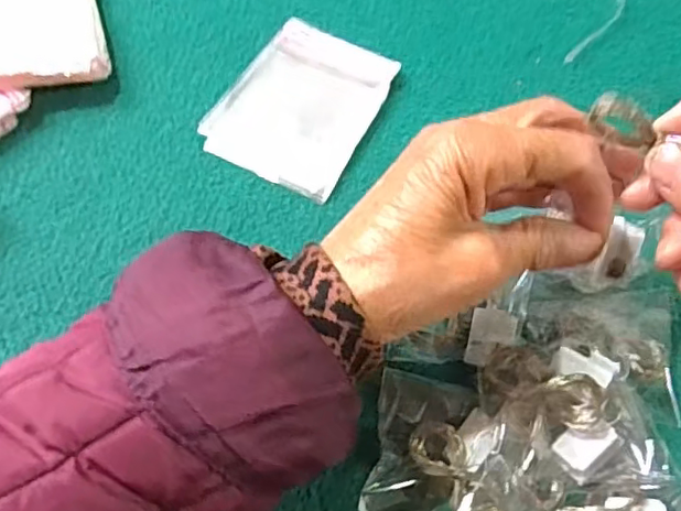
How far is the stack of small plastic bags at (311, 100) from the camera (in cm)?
36.7
